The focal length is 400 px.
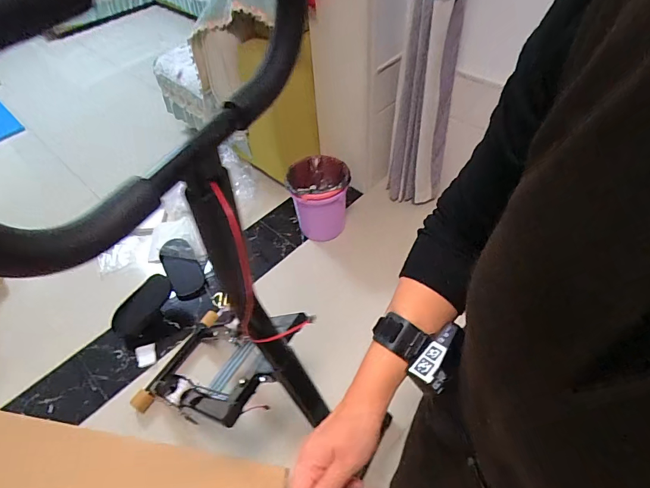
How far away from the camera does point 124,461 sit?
83.8cm

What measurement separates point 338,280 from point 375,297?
9.26 inches

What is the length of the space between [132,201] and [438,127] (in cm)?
141.1

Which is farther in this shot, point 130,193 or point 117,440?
point 117,440

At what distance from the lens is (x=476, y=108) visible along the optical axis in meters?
1.59

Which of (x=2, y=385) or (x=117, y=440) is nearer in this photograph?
(x=117, y=440)

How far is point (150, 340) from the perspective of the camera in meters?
1.49

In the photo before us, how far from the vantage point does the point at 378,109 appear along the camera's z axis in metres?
1.63

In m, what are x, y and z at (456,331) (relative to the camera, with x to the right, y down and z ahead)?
(0.128, 0.085, 0.390)

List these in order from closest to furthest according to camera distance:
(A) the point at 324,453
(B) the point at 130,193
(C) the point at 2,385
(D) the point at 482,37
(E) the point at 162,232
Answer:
(B) the point at 130,193
(A) the point at 324,453
(D) the point at 482,37
(E) the point at 162,232
(C) the point at 2,385

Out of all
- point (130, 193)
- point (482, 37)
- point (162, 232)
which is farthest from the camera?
point (162, 232)

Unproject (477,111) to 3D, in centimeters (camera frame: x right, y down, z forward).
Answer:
(60.9, -52.8, 159.5)

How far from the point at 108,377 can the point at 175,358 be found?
0.26m

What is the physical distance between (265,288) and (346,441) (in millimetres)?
1322

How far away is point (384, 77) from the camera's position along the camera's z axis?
4.925 feet

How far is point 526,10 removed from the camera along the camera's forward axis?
1454 mm

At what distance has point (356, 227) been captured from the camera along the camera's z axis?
5.797 feet

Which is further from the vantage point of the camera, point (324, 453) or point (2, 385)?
point (2, 385)

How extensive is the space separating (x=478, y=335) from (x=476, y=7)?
1317mm

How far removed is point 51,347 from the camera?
1.85m

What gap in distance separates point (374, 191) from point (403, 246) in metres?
0.29

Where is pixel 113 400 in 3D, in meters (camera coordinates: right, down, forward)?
(-0.689, 0.509, 1.302)

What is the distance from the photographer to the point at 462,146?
1661mm
